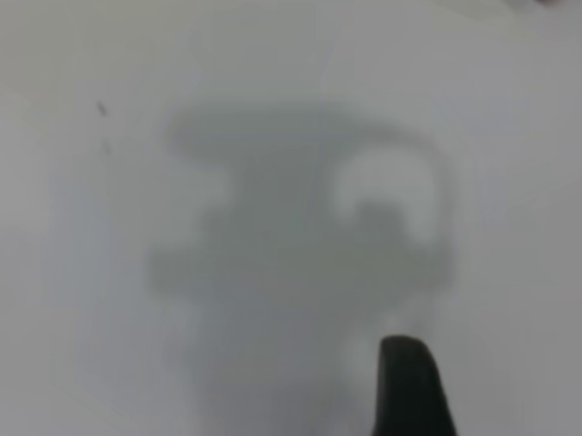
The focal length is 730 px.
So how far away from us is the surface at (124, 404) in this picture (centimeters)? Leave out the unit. 41.7
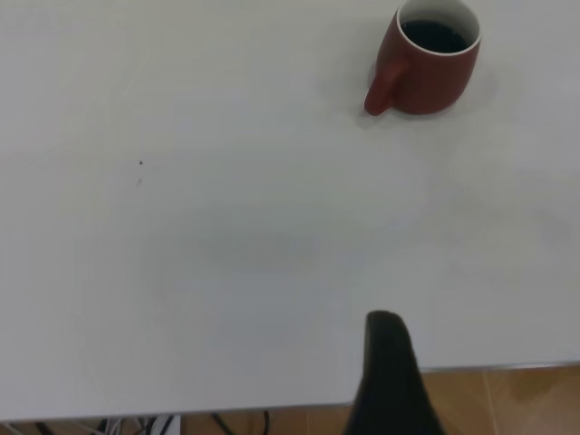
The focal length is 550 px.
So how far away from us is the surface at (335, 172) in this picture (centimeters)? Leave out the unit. 54.1
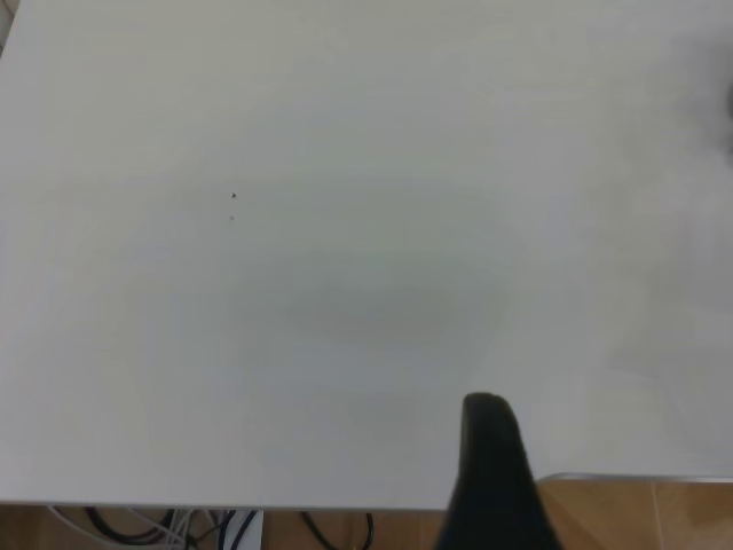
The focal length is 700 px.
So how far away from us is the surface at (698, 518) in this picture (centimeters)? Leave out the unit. 108.8
